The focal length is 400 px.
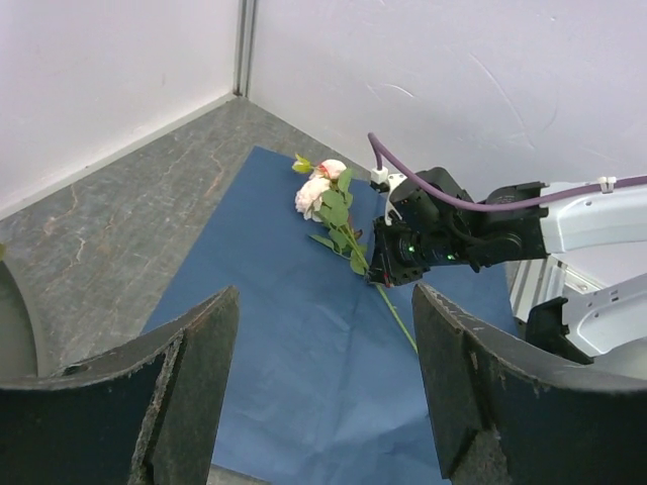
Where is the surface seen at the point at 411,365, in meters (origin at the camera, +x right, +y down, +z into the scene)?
(0.120, 0.177, 0.575)

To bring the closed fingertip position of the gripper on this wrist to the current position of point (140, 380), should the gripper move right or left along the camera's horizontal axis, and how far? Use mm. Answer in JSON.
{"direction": "left", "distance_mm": 34}

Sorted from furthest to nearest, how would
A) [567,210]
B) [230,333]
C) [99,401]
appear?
[567,210]
[230,333]
[99,401]

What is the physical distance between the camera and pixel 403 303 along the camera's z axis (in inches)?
25.31

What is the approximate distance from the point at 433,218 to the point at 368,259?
0.812ft

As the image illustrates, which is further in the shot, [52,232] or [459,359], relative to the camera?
[52,232]

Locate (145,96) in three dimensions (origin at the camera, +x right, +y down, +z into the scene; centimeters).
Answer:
(-33.3, -26.7, 71.1)

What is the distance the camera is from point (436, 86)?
0.719 m

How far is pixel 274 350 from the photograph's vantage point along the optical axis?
21.35 inches

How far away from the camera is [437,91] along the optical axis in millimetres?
724

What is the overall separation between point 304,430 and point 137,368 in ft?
1.499

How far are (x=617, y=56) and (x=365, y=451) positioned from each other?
0.653 meters

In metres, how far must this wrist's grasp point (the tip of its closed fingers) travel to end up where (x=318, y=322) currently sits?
0.446

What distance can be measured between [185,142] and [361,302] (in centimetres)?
45.6

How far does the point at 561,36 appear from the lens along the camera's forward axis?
1.929 feet

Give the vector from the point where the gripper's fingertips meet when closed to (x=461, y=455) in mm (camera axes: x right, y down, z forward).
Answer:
(34, 32, -55)

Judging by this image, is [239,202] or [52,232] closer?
[52,232]

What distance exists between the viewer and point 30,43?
1.661 ft

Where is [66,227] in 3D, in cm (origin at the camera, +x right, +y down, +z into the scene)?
(-39.1, -2.4, 58.3)

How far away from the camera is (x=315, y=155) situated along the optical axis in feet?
2.721

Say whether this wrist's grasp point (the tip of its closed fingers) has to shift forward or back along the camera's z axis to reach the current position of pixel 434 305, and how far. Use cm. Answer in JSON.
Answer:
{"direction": "back", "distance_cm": 3.1}

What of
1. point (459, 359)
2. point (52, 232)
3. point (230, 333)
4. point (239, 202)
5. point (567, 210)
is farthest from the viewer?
point (239, 202)

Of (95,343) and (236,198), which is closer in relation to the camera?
(95,343)

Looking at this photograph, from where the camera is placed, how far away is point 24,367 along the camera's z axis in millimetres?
436

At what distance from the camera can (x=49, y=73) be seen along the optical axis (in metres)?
0.545

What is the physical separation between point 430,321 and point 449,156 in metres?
0.722

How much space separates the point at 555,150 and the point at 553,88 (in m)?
0.106
